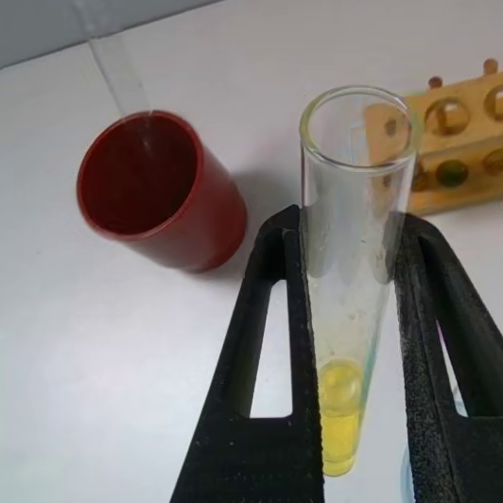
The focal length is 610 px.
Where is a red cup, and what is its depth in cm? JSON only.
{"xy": [160, 199], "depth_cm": 42.9}
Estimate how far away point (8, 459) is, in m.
0.420
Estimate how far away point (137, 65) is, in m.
0.503
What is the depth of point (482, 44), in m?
0.422
